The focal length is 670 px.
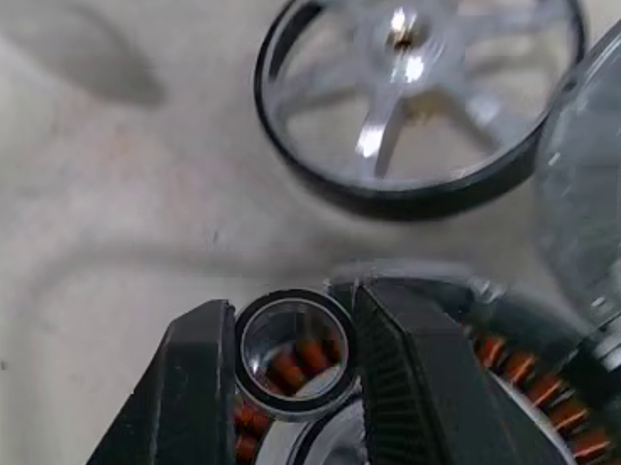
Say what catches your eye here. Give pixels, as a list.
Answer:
- small dark ring [291,347]

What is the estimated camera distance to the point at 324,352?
4.66 inches

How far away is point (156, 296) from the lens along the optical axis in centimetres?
16.6

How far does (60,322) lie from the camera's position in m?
0.163

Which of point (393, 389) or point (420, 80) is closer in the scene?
point (393, 389)

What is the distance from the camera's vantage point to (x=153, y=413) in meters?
0.068

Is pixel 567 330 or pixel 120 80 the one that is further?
pixel 120 80

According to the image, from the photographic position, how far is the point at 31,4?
0.705 ft

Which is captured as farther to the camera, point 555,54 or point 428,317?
point 555,54

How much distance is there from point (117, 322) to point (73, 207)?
3.7cm

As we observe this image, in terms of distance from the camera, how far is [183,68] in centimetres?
19.6

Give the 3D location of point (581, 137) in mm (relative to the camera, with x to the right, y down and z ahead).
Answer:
(51, -18, 133)

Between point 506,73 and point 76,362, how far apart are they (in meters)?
0.137

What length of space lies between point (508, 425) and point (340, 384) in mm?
38

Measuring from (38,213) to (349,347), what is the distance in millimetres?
113

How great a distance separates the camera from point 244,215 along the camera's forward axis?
0.573ft

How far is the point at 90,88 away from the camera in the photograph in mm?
196

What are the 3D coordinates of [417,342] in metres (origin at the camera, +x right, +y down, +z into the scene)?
(0.012, 0.012, 0.076)
